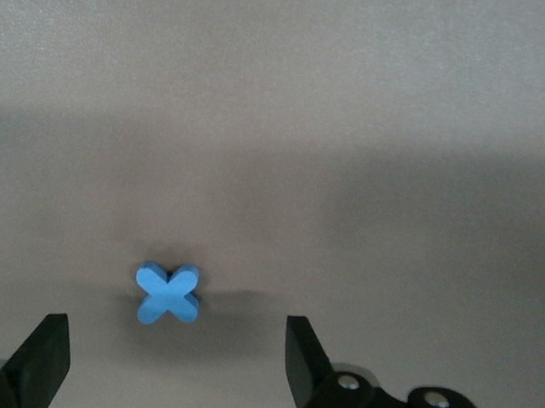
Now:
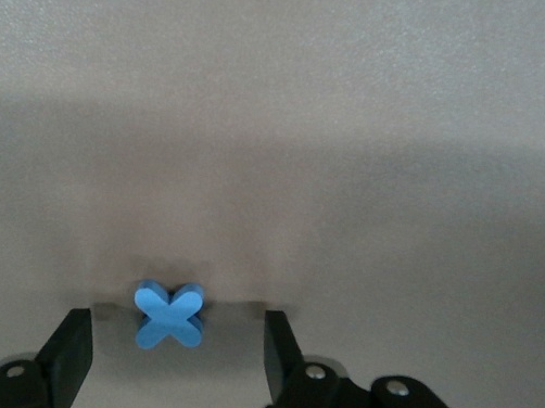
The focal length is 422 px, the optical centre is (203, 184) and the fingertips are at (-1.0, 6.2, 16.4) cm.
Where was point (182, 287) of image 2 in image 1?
[179, 267]
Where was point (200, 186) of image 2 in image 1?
[194, 175]
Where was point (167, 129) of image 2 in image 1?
[164, 124]
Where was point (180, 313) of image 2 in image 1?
[178, 291]
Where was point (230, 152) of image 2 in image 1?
[221, 144]
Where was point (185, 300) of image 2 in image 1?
[181, 279]
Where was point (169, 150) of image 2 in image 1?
[166, 143]
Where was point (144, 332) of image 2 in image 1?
[145, 308]
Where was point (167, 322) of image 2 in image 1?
[165, 300]
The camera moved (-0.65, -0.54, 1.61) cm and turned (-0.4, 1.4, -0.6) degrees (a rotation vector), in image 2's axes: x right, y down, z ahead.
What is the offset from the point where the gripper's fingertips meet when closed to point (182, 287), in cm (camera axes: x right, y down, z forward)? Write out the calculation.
Same point in image 1: (179, 267)
Lens distortion: small
Without the rotation = (179, 267) rotated by (0.4, -1.4, 0.6) degrees = (168, 264)
Disparity in y = 264 - 287 = -23 px
Pixels from centre = 264 - 184 = 80 px
Depth = (focal length × move down - pixels from centre × move ahead) / disparity = (422 × (-0.54) - 80 × 1.61) / (-23) = (-227.88 - 128.8) / (-23) = -356.68 / (-23) = 15.5 cm
Right of the camera = (x - centre x) × depth / focal length = (182 - 203) × 15.5 / 422 = -0.8 cm
Down from the camera = (y - centre y) × depth / focal length = (287 - 184) × 15.5 / 422 = 3.8 cm
Offset = (right, down, depth) - fingertips = (-0.8, 3.8, 15.5) - (-1.0, 6.2, 16.4) = (0.2, -2.4, -0.9) cm
Between the fingers? no
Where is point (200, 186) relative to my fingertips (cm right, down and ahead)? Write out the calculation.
Same point in image 1: (194, 175)
Lens distortion: small
Without the rotation = (194, 175) rotated by (0.4, -1.4, 0.6) degrees = (184, 172)
Disparity in x = 184 - 200 = -16 px
Pixels from centre = 184 - 203 = -19 px
Depth = (focal length × move right - pixels from centre × move ahead) / disparity = (422 × (-0.65) - (-19) × 1.61) / (-16) = (-274.3 - (-30.59)) / (-16) = -243.71 / (-16) = 15.2 cm
Right of the camera = (x - centre x) × depth / focal length = (200 - 203) × 15.2 / 422 = -0.1 cm
Down from the camera = (y - centre y) × depth / focal length = (186 - 184) × 15.2 / 422 = 0.1 cm
Offset = (right, down, depth) - fingertips = (-0.1, 0.1, 15.2) - (-1.0, 6.2, 16.4) = (0.9, -6.1, -1.2) cm
Between the fingers? no
